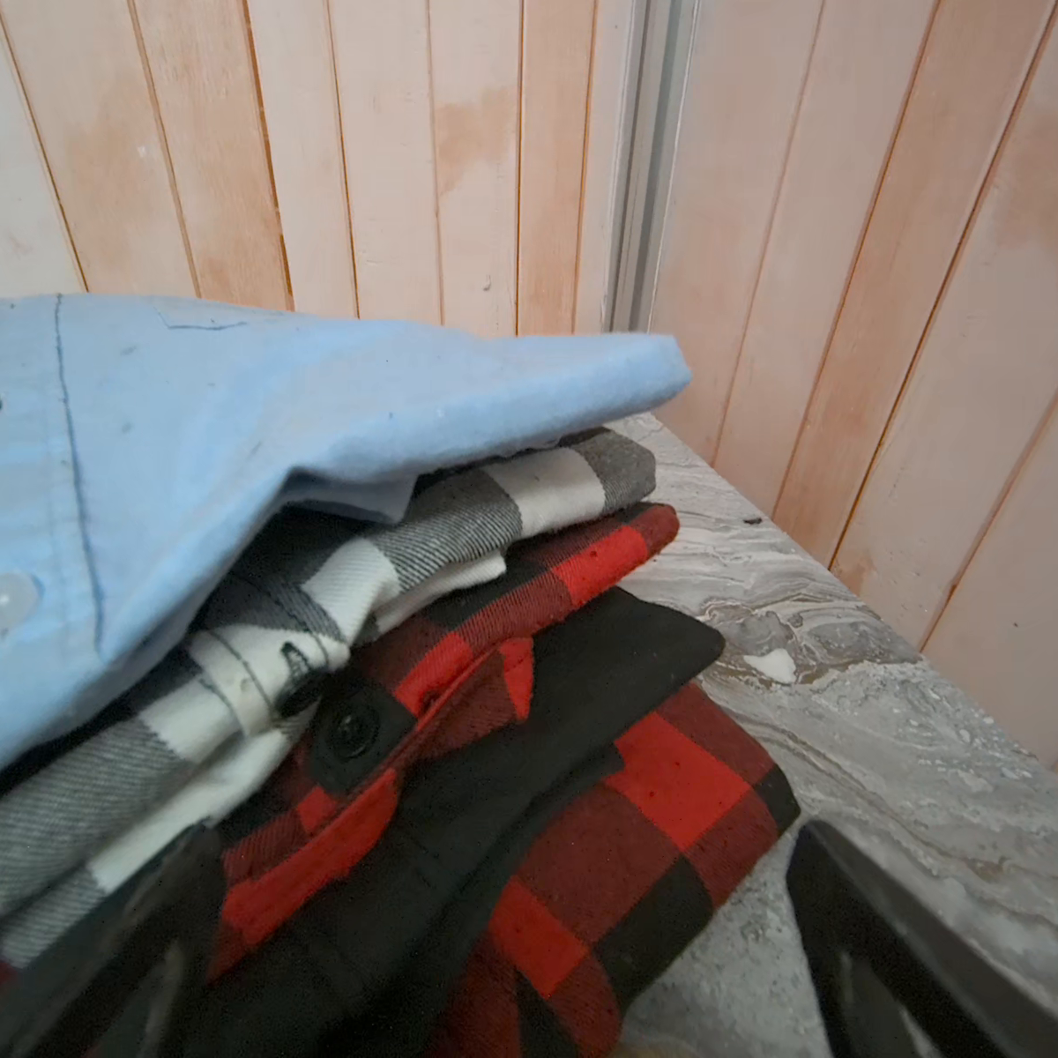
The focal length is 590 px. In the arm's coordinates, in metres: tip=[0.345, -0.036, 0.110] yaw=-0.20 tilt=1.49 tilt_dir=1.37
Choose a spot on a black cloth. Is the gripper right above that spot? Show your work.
Black cloth: pixel (324, 982)
Spot straight below the gripper: (516, 1024)
Gap right in the image: about -0.038 m
Gap up in the image: about 0.000 m
Image right, in the arm's axes = (cos(yaw), sin(yaw)) = (cos(-0.20), sin(-0.20)) = (0.980, -0.199)
Image up, in the arm's axes = (-sin(yaw), cos(yaw)) = (0.199, 0.980)
Move = gap right * image right + gap up * image up = -0.038 * (0.980, -0.199) + 0.000 * (0.199, 0.980) = (-0.037, 0.008) m
New position = tip + move = (0.345, -0.036) + (-0.037, 0.008) = (0.308, -0.028) m
Distance to move = sqrt((-0.037)^2 + 0.008^2) = 0.038 m
Lined up (within 0.02 m)? 0.038 >= 0.02, so no
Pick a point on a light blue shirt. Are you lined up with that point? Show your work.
Light blue shirt: pixel (71, 450)
Spot straight below the gripper: (516, 1024)
Gap right in the image: about -0.104 m
Gap up in the image: about 0.071 m
Image right, in the arm's axes = (cos(yaw), sin(yaw)) = (cos(-0.20), sin(-0.20)) = (0.980, -0.199)
Image up, in the arm's axes = (-sin(yaw), cos(yaw)) = (0.199, 0.980)
Move = gap right * image right + gap up * image up = -0.104 * (0.980, -0.199) + 0.071 * (0.199, 0.980) = (-0.088, 0.090) m
New position = tip + move = (0.345, -0.036) + (-0.088, 0.090) = (0.257, 0.054) m
Distance to move = sqrt((-0.088)^2 + 0.090^2) = 0.126 m
Lined up (within 0.02 m)? 0.126 >= 0.02, so no
